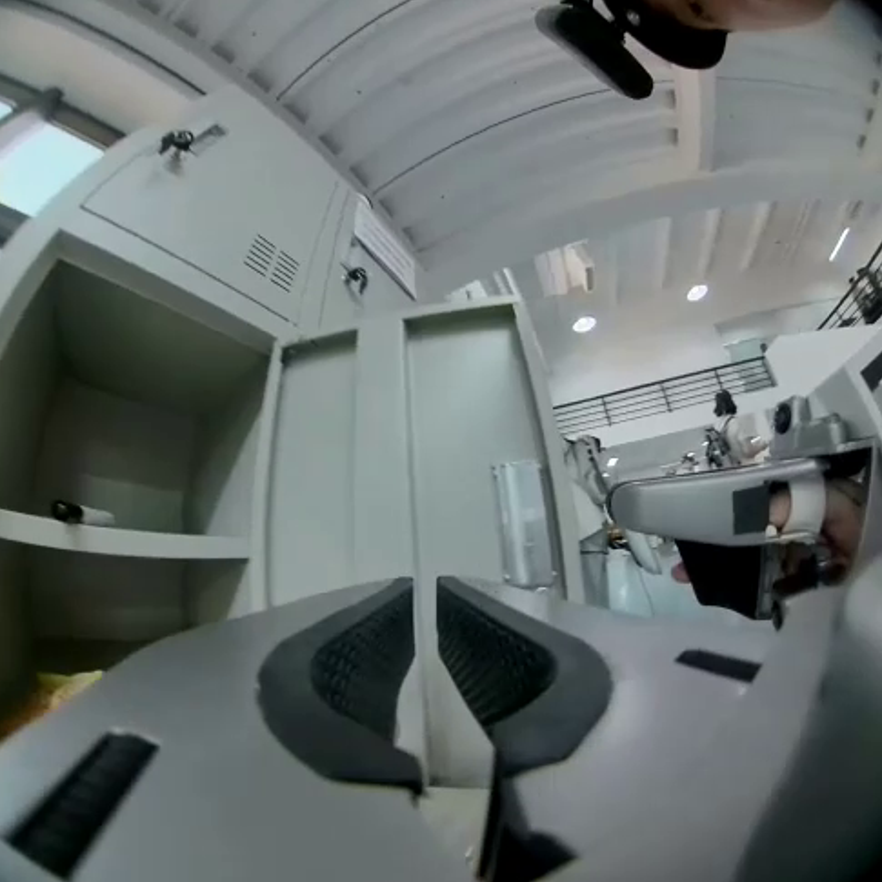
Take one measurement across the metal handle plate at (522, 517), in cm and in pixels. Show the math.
Physical size ~ 3.3 cm
Edge pixels: (501, 528), (548, 522)
Size in pixels = sqrt((548 - 501)**2 + (528 - 522)**2) = 47 px
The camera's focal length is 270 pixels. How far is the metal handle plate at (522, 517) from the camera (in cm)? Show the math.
Depth = focal length * physical size / size in pixels = 270 * 3.3 / 47 = 19.0 cm
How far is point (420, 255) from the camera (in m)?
1.576
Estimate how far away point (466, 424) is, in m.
0.214
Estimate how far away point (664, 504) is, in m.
0.099
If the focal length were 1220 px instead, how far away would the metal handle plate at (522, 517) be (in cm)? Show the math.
Depth = focal length * physical size / size in pixels = 1220 * 3.3 / 47 = 85.7 cm
